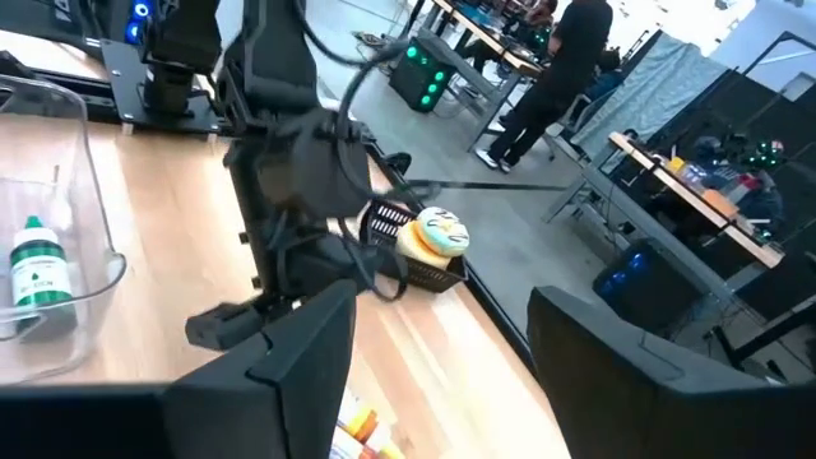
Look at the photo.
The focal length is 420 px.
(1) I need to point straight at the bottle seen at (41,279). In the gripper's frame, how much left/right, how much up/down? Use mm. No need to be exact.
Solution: It's 297 mm to the left and 97 mm down in the gripper's frame.
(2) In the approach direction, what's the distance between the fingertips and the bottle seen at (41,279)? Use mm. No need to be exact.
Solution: That'd be 191 mm.
